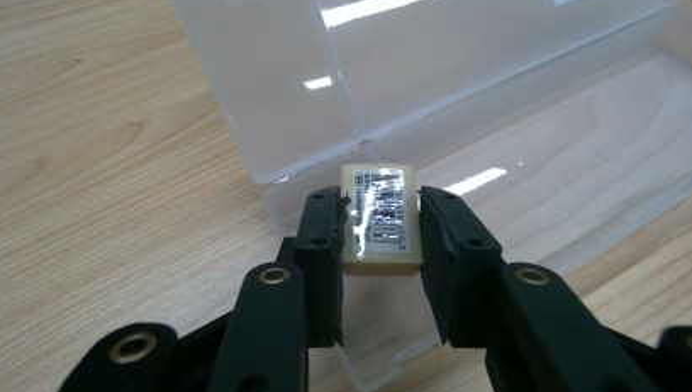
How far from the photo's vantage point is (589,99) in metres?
0.17

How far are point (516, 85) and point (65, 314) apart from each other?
7.82 inches

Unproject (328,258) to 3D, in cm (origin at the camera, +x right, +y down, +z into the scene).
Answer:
(-0.4, 1.3, 7.7)

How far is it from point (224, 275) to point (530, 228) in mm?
114

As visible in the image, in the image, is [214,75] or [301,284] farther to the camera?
[214,75]

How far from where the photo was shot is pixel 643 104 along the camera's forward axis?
16.8cm

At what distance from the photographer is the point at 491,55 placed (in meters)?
0.15

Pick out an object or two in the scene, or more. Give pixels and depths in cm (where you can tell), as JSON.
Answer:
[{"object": "small cream block", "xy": [379, 223], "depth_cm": 10.1}, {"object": "clear plastic box", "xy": [530, 155]}]

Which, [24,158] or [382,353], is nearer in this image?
[382,353]

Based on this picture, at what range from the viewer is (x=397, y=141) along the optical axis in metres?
0.15

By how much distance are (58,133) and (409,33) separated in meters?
0.16

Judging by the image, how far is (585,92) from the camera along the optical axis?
173 mm

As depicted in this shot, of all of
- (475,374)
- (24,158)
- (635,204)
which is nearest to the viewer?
(475,374)

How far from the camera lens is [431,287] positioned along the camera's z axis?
0.292 ft

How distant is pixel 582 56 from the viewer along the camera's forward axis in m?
0.17

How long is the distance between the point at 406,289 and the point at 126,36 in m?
0.20

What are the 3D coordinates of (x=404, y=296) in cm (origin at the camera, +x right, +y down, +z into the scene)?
(2.0, 3.5, 12.7)

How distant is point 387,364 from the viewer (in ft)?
0.38
